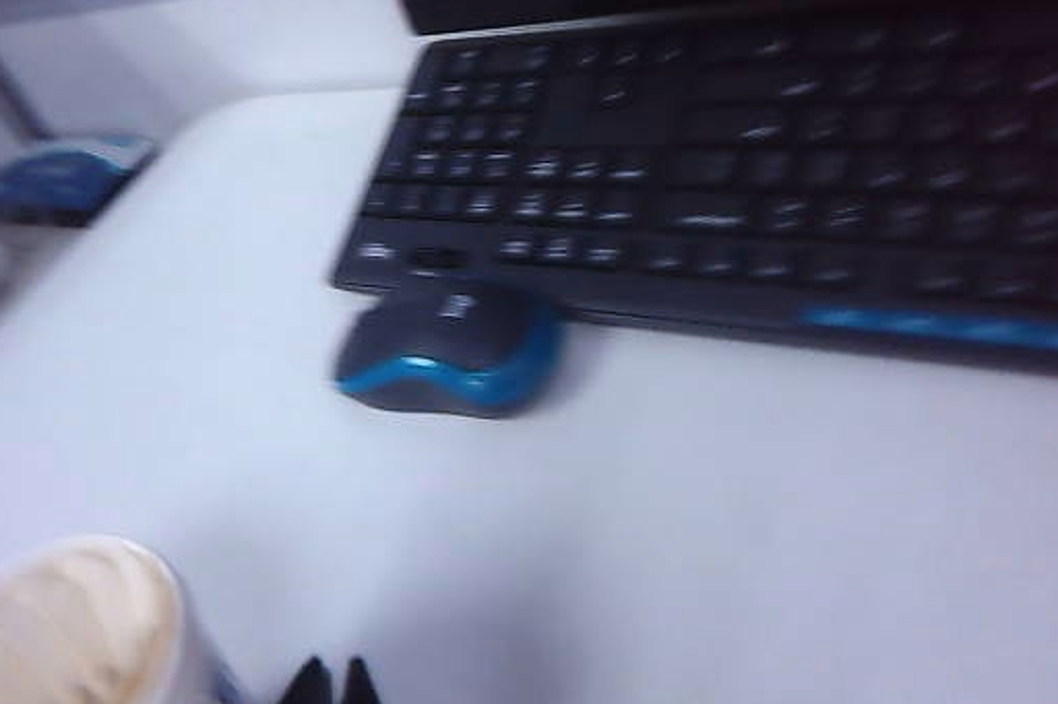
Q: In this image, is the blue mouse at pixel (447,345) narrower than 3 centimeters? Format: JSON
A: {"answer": false}
